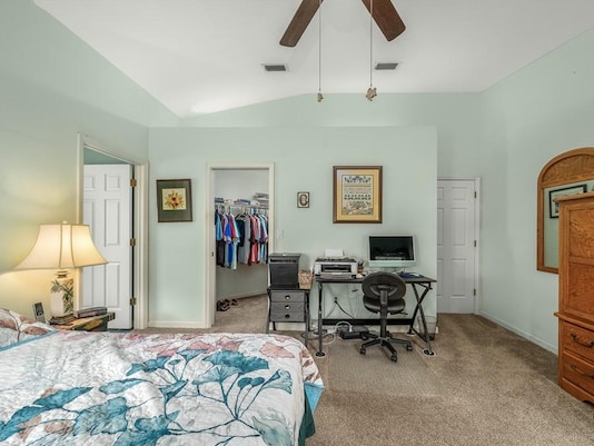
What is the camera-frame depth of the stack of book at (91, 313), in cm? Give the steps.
Opposite edges: (75, 314), (107, 309)
Real size parallel to the image plane ≈ 25.9 cm
Apparent size = √((107 - 75)² + (314 - 309)²) = 32 px
Focal length ≈ 270 px
Distance from the camera = focal length × real size / apparent size = 270 × 25.9 / 32 = 218.5 cm
